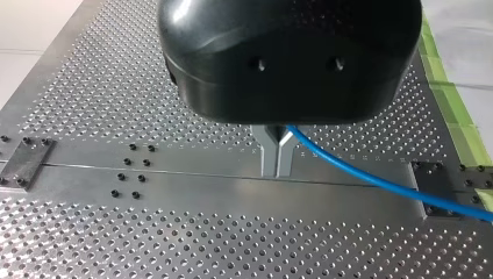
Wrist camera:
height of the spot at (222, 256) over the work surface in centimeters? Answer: It's 0.0 cm up.
